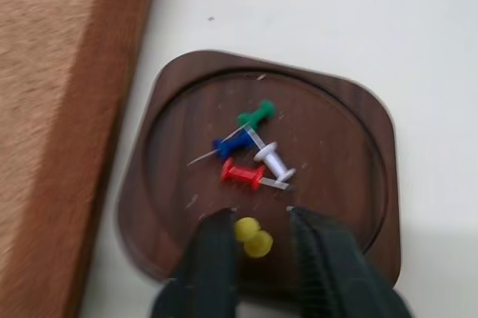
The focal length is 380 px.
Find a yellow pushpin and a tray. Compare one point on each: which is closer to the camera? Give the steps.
Yellow pushpin: pixel (254, 240), depth ≈ 10.3 cm
Tray: pixel (356, 149), depth ≈ 13.0 cm
Depths: 10.3 < 13.0
Answer: yellow pushpin
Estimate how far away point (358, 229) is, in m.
0.117
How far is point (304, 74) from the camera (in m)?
0.143
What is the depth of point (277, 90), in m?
0.139
